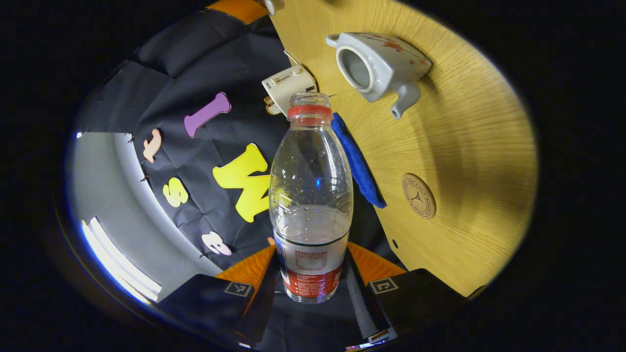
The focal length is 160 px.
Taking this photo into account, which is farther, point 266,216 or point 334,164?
point 266,216

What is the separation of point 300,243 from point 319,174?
0.049 meters

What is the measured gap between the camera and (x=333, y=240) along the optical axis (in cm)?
9.0

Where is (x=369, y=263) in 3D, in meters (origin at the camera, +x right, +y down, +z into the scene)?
(0.040, 0.068, 0.088)

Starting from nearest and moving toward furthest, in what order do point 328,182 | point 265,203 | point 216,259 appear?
point 328,182
point 265,203
point 216,259

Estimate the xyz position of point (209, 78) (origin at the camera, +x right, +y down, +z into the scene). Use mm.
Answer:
(-482, -527, 452)

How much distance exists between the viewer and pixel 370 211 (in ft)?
2.006

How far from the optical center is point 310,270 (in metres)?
0.090

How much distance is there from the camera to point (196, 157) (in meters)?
0.647

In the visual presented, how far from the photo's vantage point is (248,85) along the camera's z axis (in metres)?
0.521

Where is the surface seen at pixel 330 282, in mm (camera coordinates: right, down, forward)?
(16, 100, 101)

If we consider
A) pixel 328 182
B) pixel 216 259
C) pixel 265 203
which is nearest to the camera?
pixel 328 182

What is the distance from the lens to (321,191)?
87 millimetres

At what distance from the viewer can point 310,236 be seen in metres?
0.087

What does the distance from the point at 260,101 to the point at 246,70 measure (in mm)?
195

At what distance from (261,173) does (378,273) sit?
0.608 metres

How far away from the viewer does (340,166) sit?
3.56 inches

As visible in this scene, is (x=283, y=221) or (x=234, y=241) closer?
(x=283, y=221)

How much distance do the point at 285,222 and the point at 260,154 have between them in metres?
0.567

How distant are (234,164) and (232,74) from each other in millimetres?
481

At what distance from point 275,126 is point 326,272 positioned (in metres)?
0.601

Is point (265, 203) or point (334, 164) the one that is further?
point (265, 203)

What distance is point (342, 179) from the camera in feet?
0.296
